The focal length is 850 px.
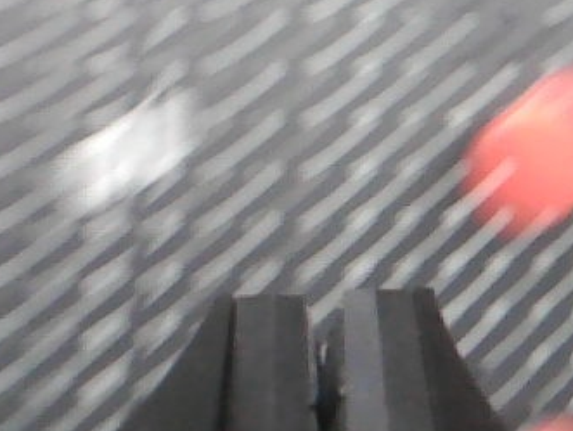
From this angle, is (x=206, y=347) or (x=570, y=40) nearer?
(x=206, y=347)

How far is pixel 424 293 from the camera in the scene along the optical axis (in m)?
0.110

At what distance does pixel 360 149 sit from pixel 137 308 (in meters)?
0.084

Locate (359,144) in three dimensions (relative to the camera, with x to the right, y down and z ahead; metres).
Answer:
(0.023, -0.022, 0.268)

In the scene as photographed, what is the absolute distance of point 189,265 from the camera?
26.4 centimetres

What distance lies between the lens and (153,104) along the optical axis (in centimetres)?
25.3

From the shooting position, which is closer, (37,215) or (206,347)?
(206,347)

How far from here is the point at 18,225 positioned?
251 millimetres

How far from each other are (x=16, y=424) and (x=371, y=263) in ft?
0.381

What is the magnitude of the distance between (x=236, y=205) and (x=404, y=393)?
0.177m

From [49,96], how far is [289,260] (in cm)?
8.8

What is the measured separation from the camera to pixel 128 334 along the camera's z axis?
0.263 m

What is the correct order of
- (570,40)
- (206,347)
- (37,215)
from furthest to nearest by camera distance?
(570,40), (37,215), (206,347)

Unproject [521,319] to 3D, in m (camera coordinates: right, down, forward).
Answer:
(0.079, 0.035, 0.288)

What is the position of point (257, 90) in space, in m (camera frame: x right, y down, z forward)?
(-0.009, -0.038, 0.260)

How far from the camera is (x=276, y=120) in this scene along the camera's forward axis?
0.262 metres

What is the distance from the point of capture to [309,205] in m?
0.269

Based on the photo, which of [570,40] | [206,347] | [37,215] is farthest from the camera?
[570,40]

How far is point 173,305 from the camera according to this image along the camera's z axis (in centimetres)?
26.6

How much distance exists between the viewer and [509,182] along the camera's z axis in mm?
261

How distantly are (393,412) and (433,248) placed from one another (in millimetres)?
194

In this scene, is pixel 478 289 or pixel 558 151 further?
pixel 478 289
